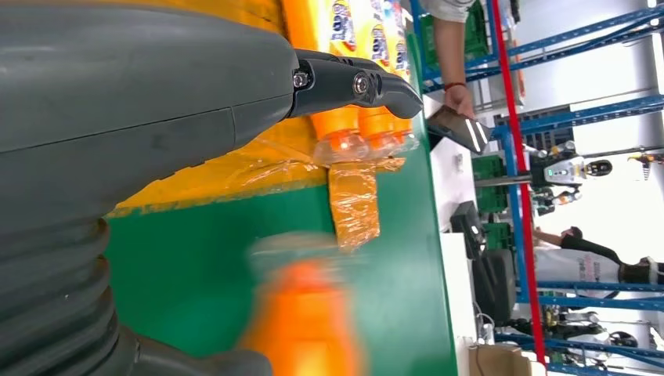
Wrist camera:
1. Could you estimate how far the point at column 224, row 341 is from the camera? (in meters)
Approx. 0.272 m.
